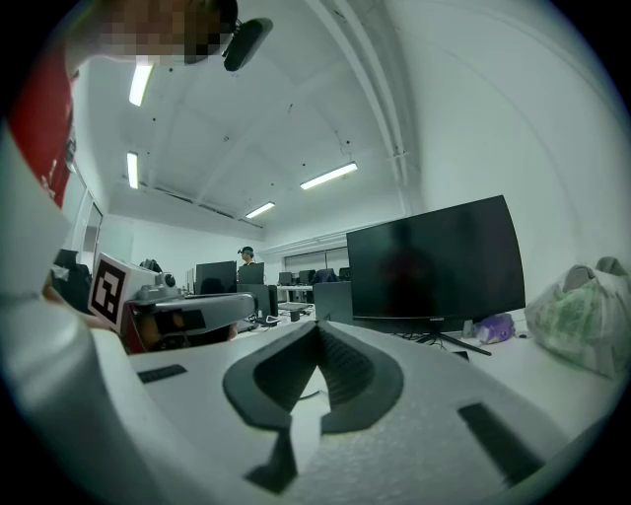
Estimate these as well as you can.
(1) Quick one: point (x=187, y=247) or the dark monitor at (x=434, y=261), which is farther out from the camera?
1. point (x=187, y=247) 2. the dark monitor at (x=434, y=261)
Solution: 1
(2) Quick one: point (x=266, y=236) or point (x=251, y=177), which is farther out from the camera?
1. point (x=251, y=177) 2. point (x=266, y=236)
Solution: 2
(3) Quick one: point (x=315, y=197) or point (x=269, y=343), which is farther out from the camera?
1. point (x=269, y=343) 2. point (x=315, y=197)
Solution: 2
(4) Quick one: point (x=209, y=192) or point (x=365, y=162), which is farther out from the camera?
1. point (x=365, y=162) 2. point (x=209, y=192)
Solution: 2
